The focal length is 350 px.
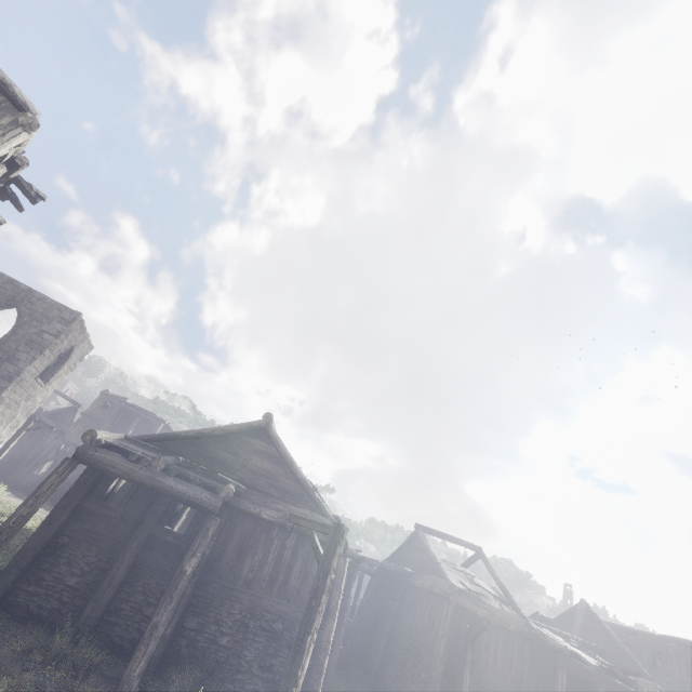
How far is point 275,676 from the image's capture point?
34.9ft

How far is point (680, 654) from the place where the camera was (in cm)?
2322

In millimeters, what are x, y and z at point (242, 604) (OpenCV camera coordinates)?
(-3371, 8455, 11297)

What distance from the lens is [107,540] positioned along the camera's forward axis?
11102 millimetres

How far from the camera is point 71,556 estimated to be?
10.7 meters

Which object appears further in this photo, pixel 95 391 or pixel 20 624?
pixel 95 391

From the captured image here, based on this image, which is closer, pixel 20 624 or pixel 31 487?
pixel 20 624

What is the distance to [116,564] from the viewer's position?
10.7 m

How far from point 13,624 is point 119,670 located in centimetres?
311

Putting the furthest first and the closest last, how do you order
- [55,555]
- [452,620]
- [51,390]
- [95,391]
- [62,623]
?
[95,391] > [51,390] > [452,620] > [55,555] > [62,623]

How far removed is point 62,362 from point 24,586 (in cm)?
1909

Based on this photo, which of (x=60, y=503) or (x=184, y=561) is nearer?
(x=184, y=561)

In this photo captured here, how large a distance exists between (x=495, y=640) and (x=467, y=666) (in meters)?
3.79

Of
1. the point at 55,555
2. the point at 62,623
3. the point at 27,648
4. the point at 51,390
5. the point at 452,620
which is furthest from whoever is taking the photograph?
the point at 51,390

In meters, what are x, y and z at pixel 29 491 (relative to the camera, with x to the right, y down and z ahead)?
(-29.12, 13.39, 31.86)

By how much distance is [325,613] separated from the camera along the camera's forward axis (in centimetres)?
1181

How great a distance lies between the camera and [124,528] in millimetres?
11391

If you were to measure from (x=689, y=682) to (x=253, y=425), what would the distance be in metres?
32.8

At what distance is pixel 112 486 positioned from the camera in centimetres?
1357

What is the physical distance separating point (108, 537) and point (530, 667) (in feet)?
71.1

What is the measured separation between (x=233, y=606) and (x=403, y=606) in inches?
572

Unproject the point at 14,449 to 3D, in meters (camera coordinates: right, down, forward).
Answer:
(-29.68, 9.25, 30.98)

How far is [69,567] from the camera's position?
34.8ft
